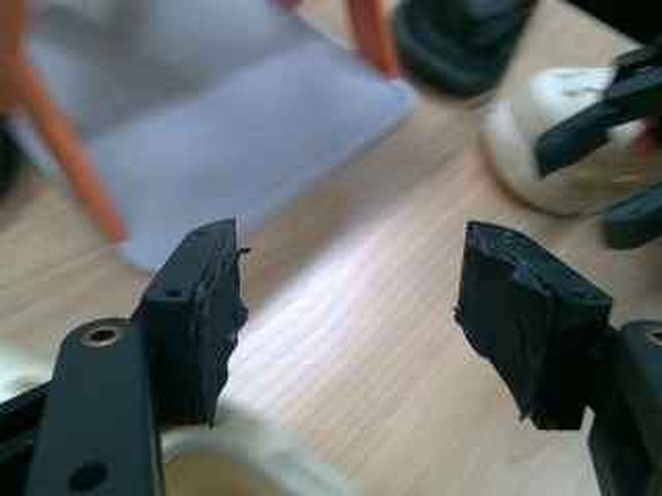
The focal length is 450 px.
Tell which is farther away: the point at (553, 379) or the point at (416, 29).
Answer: the point at (416, 29)
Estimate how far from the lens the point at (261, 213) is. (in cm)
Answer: 25.3 cm
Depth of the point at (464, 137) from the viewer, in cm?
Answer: 34.3 cm
